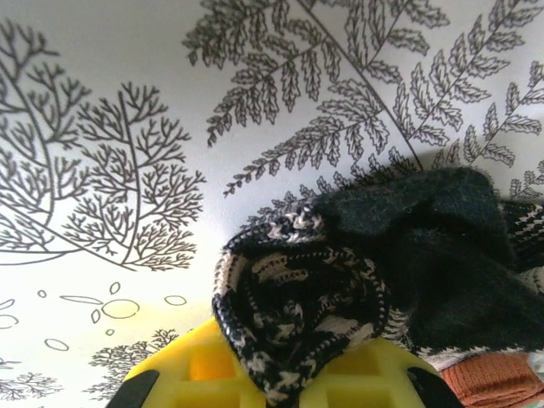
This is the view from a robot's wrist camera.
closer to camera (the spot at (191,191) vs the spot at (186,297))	spot at (191,191)
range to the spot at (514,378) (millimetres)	192
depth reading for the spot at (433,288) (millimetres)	85
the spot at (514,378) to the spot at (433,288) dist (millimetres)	166
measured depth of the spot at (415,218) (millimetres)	77
